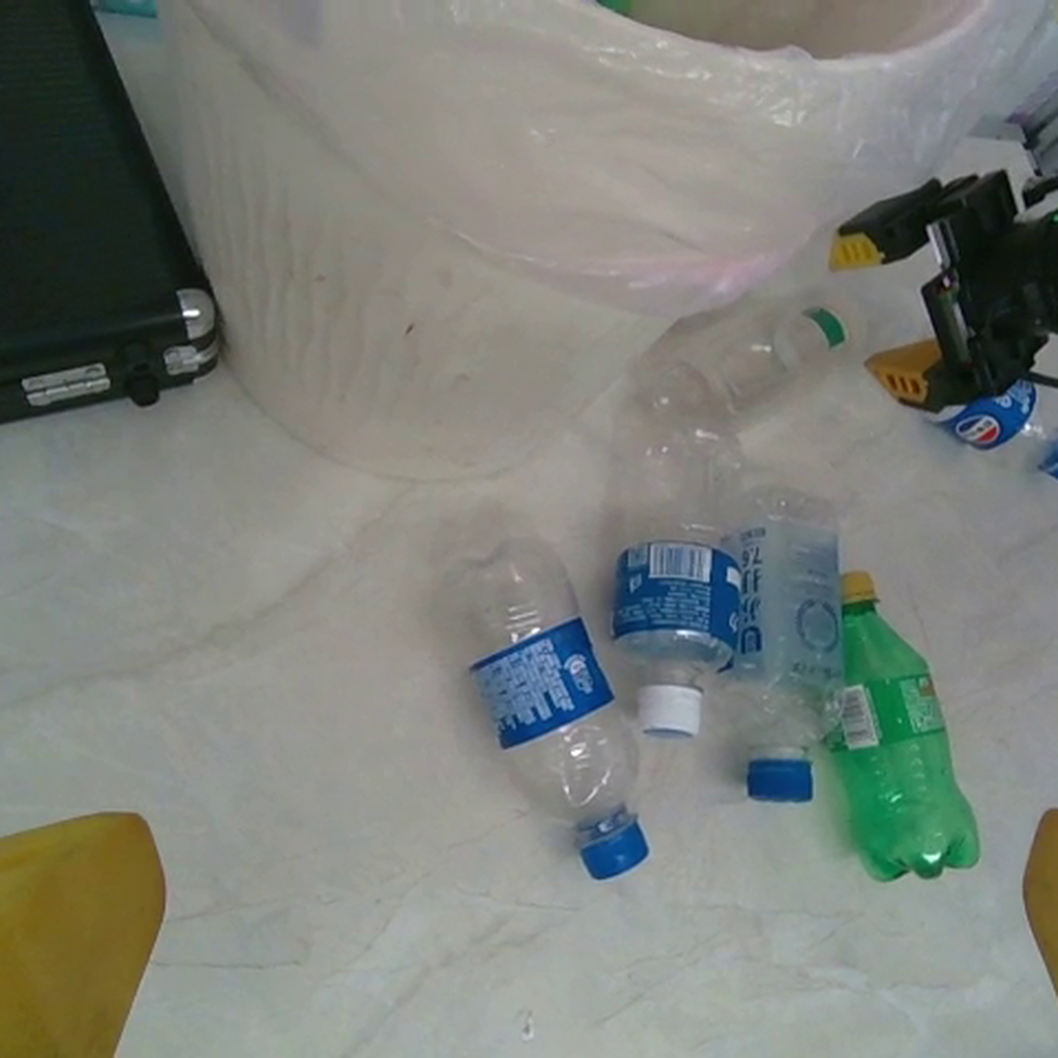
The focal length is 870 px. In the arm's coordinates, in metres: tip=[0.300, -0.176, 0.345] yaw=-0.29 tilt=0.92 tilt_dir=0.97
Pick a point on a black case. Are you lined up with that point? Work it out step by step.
Black case: pixel (25, 199)
Where the gripper would land if it went straight down: (302, 893)
Offset right in the picture ≈ -0.153 m
Offset up in the picture ≈ 0.266 m
Picture right, in the arm's axes = (cos(yaw), sin(yaw)) = (cos(-0.29), sin(-0.29)) = (0.958, -0.286)
Picture up, in the arm's axes = (-sin(yaw), cos(yaw)) = (0.286, 0.958)
Move = offset right × picture right + offset up × picture up = -0.153 × (0.958, -0.286) + 0.266 × (0.286, 0.958) = (-0.070, 0.299) m
New position = tip + move = (0.300, -0.176) + (-0.070, 0.299) = (0.230, 0.123) m
Distance to move = √((-0.070)² + 0.299²) = 0.307 m
Lined up (within 0.02 m)? 0.307 ≥ 0.02, so no
